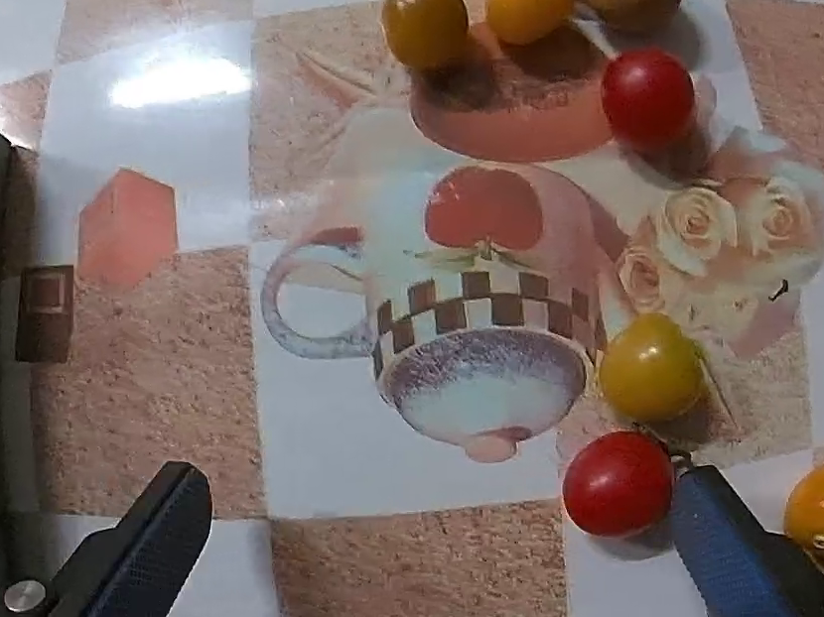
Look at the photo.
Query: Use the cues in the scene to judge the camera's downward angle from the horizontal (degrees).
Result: 81
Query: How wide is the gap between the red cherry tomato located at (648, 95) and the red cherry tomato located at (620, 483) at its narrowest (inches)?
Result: 2.5
